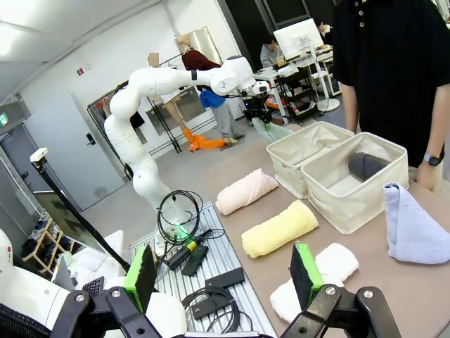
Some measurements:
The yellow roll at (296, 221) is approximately 8 centimetres in width.
